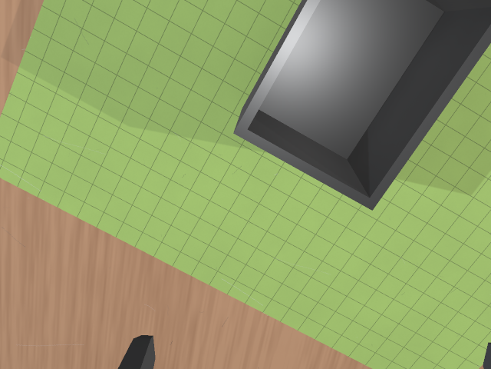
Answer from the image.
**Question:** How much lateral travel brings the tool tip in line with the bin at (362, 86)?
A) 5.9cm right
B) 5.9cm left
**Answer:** A

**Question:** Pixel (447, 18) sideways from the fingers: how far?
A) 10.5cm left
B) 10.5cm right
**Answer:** B

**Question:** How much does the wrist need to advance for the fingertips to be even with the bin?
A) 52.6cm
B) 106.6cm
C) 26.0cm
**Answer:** C

